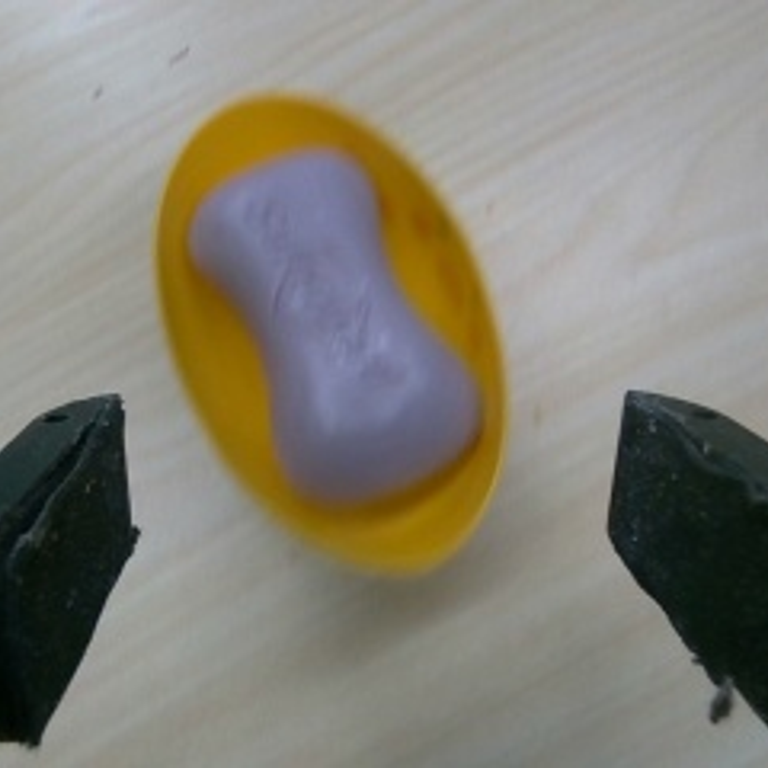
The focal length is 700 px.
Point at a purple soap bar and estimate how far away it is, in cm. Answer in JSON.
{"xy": [334, 328], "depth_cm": 16.2}
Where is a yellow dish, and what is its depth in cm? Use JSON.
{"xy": [190, 344], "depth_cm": 16.9}
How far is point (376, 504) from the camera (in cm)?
16.3
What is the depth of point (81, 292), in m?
0.233
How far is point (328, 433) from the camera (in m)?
0.157
